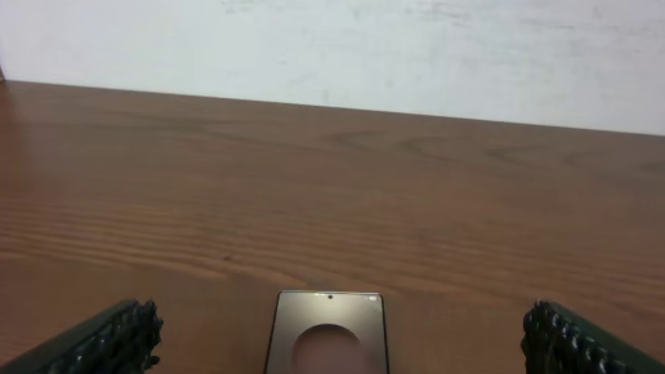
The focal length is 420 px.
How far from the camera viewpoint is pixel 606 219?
1.347ft

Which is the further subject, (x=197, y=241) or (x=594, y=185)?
(x=594, y=185)

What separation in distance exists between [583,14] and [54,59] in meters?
0.741

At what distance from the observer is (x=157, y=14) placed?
0.571m

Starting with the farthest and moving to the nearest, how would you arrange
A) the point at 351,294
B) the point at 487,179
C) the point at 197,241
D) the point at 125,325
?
the point at 487,179, the point at 197,241, the point at 351,294, the point at 125,325

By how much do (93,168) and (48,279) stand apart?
163 millimetres

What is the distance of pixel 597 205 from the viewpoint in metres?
0.429

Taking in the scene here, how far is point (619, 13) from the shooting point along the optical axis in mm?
516

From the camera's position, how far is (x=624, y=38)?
53.1 centimetres

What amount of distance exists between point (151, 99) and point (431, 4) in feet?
1.342

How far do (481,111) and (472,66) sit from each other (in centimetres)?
7.0

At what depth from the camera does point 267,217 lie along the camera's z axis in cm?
39.1

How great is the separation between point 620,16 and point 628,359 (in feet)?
1.986

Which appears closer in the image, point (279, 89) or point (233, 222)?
point (233, 222)

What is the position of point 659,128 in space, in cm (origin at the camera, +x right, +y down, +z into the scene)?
(47.9, -8.6, 59.4)

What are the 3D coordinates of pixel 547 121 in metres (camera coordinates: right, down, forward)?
(0.316, -0.096, 0.603)

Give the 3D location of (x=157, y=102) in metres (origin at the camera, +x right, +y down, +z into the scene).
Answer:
(-0.249, -0.121, 0.599)

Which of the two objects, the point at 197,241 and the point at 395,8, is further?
the point at 395,8

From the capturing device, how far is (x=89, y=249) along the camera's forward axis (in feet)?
1.133

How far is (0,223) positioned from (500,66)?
59.0 cm

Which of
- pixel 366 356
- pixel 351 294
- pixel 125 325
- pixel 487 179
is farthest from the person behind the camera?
pixel 487 179

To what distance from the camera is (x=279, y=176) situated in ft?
1.475

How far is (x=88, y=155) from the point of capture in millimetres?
467
